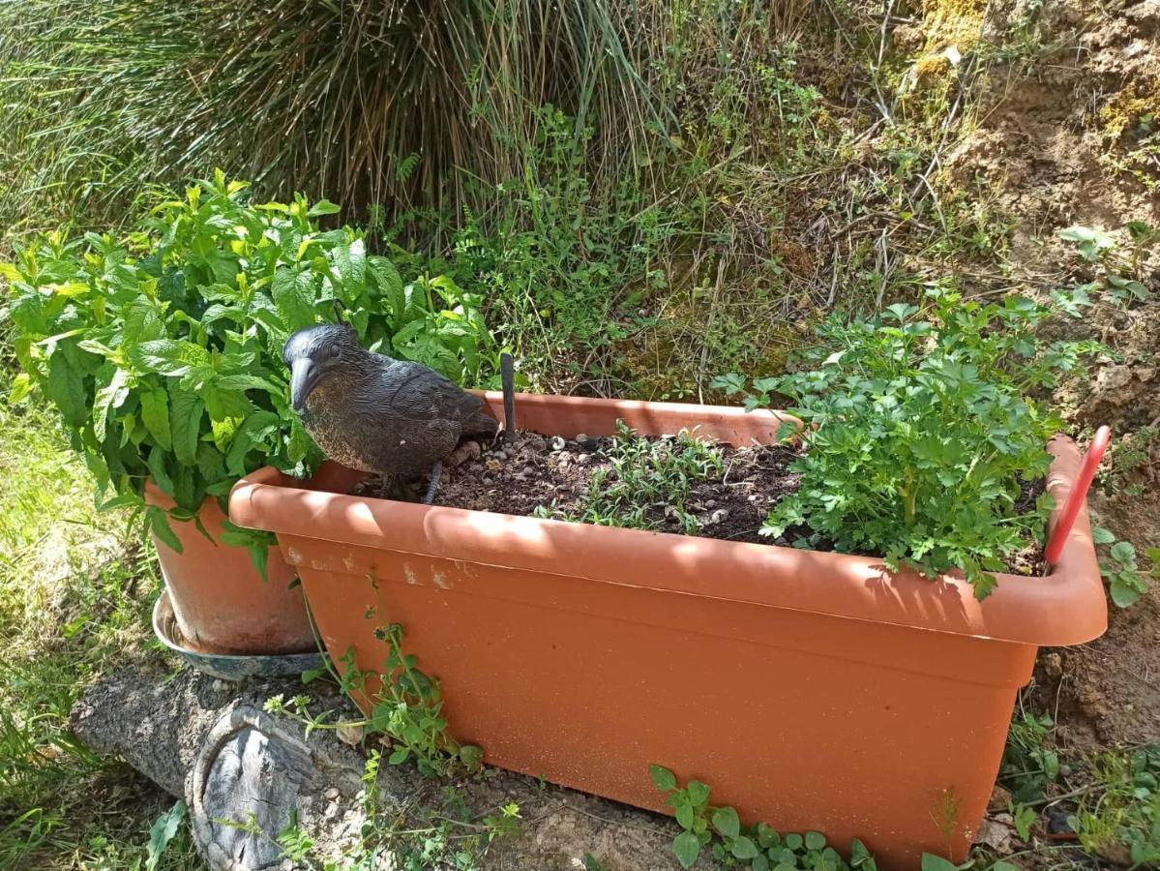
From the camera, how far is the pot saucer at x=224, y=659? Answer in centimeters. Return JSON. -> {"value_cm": 100.9}
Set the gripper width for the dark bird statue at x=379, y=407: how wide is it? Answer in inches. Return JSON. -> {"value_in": 3.9}
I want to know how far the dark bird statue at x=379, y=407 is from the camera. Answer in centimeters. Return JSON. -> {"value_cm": 86.2}
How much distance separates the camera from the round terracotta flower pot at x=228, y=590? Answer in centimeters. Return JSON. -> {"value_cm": 99.0}
